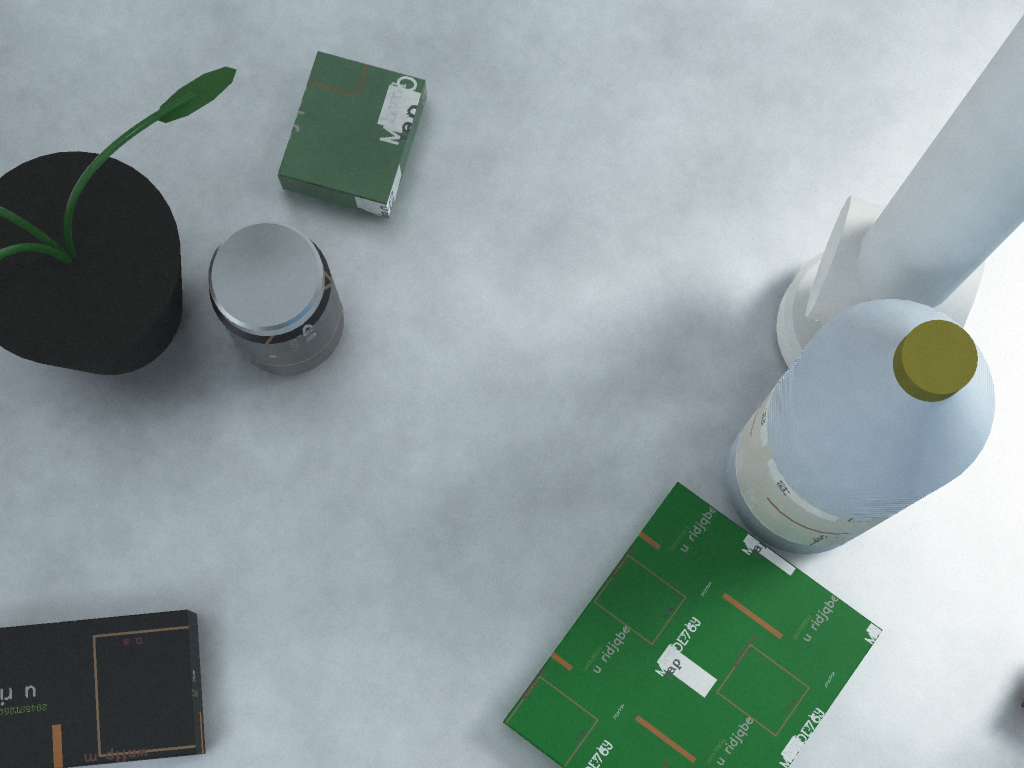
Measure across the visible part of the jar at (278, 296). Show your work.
Actual span ≈ 6.2 cm
Endpoints: (223, 324), (329, 271)
Span in pixels = √((329 − 223)² + (324 − 271)²) = 119 px
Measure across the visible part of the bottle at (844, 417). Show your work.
Actual span ≈ 8.0 cm
Endpoints: (792, 365), (923, 496)
Span in pixels = √((923 − 792)² + (496 − 365)²) = 185 px
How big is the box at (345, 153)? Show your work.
Actual span ≈ 8.3 cm
Endpoints: (331, 202), (373, 66)
Span in pixels = √((373 − 331)² + (202 − 66)²) = 142 px
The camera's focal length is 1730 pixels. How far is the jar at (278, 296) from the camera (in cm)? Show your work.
Depth = focal length × actual span ÷ span in pixels = 1730 × 6.2 ÷ 119 = 90.1 cm
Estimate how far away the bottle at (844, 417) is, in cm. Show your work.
Depth = focal length × actual span ÷ span in pixels = 1730 × 8.0 ÷ 185 = 74.8 cm
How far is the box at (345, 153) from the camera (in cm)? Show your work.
Depth = focal length × actual span ÷ span in pixels = 1730 × 8.3 ÷ 142 = 101.1 cm
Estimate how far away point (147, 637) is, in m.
0.93
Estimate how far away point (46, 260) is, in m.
0.90
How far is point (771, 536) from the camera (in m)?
0.95
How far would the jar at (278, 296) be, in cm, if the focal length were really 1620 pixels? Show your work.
Depth = focal length × actual span ÷ span in pixels = 1620 × 6.2 ÷ 119 = 84.4 cm
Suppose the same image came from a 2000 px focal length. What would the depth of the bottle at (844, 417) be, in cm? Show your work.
Depth = focal length × actual span ÷ span in pixels = 2000 × 8.0 ÷ 185 = 86.5 cm
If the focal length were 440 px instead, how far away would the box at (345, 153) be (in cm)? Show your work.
Depth = focal length × actual span ÷ span in pixels = 440 × 8.3 ÷ 142 = 25.7 cm
